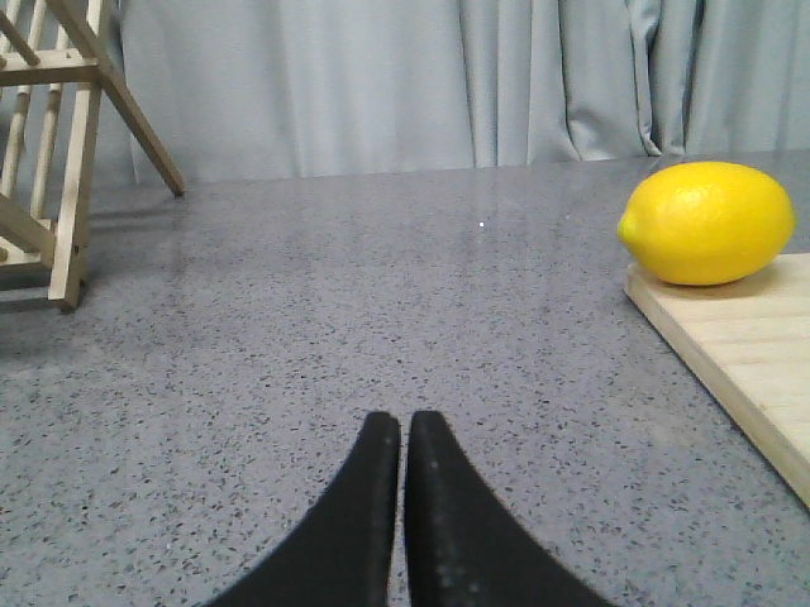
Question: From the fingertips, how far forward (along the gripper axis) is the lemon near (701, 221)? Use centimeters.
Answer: 19.5

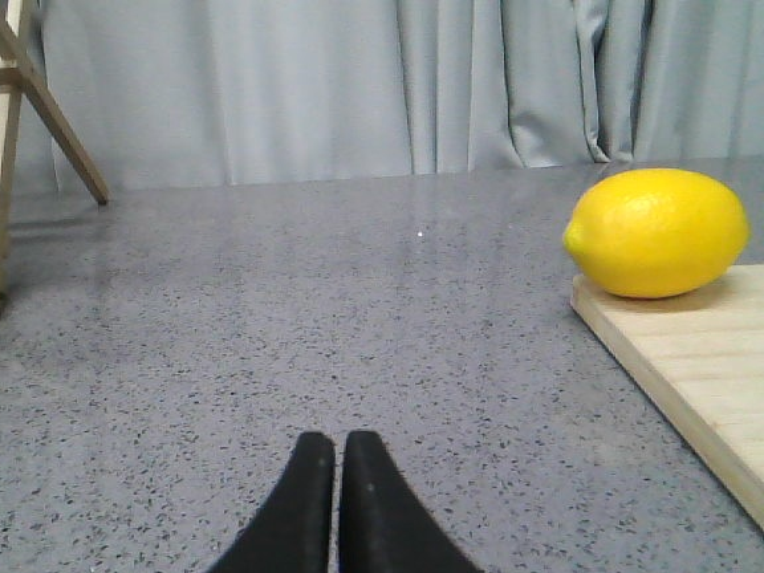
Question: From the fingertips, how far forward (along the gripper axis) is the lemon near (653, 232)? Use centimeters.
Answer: 19.5

